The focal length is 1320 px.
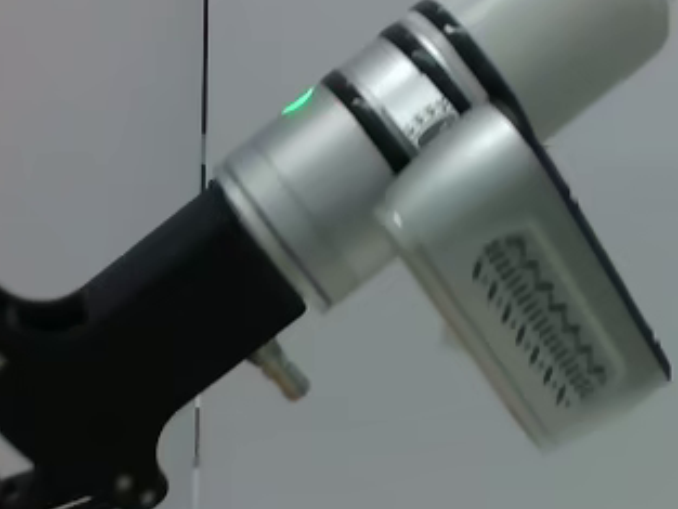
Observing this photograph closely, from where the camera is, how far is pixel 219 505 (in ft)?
2.963

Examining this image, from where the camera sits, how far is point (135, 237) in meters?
0.862

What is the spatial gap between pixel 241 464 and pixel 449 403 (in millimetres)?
154

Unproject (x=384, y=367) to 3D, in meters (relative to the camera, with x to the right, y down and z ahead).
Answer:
(0.030, 0.075, 0.874)

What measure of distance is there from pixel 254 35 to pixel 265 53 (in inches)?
0.61

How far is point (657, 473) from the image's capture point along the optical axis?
2.635 ft

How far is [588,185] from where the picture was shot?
843 millimetres

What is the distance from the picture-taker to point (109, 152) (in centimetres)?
83.9

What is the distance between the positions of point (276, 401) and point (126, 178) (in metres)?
0.181

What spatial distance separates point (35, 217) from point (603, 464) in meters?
0.375

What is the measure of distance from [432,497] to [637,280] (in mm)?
191

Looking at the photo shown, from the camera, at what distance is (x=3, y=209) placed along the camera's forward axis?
0.741m

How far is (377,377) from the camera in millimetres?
875

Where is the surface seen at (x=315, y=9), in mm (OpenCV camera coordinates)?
(-16, -168, 926)

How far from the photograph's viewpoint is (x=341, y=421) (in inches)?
34.63

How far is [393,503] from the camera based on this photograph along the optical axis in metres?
0.860

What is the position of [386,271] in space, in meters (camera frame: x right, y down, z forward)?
(0.032, 0.012, 0.881)

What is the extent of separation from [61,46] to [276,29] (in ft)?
0.608
